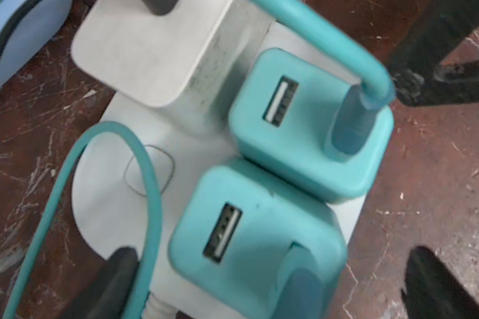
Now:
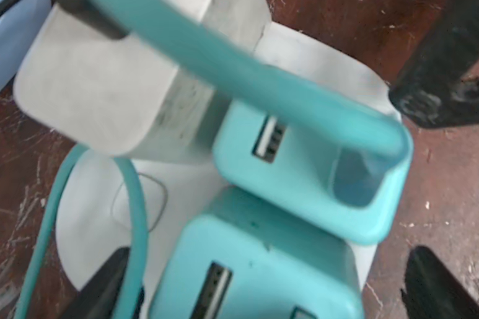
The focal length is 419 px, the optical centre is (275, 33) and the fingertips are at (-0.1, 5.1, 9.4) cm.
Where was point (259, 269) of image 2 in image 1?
[264, 210]
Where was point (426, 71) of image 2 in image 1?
[414, 51]
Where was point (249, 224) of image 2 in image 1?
[256, 176]
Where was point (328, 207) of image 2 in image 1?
[322, 164]
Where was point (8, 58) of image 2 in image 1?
[31, 39]
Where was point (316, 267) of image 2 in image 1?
[310, 213]
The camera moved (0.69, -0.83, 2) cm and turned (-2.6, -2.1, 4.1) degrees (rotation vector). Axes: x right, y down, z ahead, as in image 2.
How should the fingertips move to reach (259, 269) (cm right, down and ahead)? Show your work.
Match in image 1: (264, 210)
Lens distortion: small
Corrected for the turn = (264, 210) rotated by (2.6, 2.1, -4.1) degrees = (291, 188)
Parallax in y = 188 - 269 = -81 px
Pixels from centre = 188 - 33 = 155 px
Depth = (focal length * move down - pixels from centre * move ahead) / parallax = (419 * (-0.83) - 155 * 2) / (-81) = (-347.77 - 310) / (-81) = -657.77 / (-81) = 8.1 cm
Right of the camera ~ -0.3 cm
Down from the camera ~ 4.3 cm
From the fingertips = (right, down, depth) - fingertips = (-0.3, 4.3, 8.1) - (-0.1, 5.1, 9.4) = (-0.2, -0.8, -1.3) cm
If I closed now, would that point be between the fingertips? maybe
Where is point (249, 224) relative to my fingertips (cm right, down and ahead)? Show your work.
Match in image 1: (256, 176)
Lens distortion: small
Corrected for the turn = (256, 176) rotated by (2.6, 2.1, -4.1) degrees = (281, 155)
Parallax in y = 155 - 224 = -69 px
Pixels from centre = 155 - 33 = 122 px
Depth = (focal length * move down - pixels from centre * move ahead) / parallax = (419 * (-0.83) - 122 * 2) / (-69) = (-347.77 - 244) / (-69) = -591.77 / (-69) = 8.6 cm
Right of the camera ~ -0.5 cm
Down from the camera ~ 3.7 cm
From the fingertips = (right, down, depth) - fingertips = (-0.5, 3.7, 8.6) - (-0.1, 5.1, 9.4) = (-0.4, -1.4, -0.8) cm
If I closed now, would that point be between the fingertips? maybe
